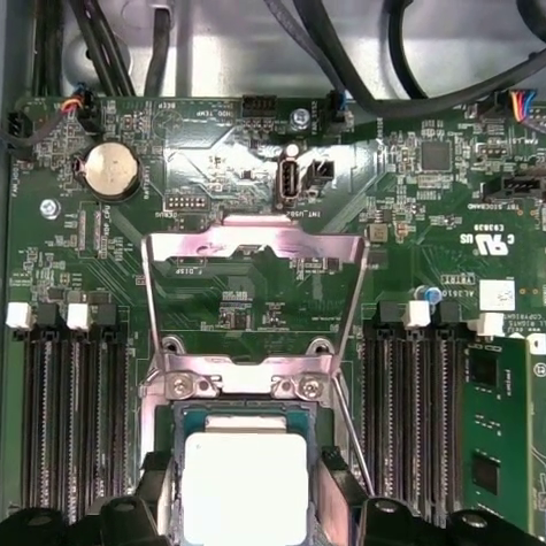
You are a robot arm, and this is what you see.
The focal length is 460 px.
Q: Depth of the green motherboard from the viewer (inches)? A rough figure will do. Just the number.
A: 7
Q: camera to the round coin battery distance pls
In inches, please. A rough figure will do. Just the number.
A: 7
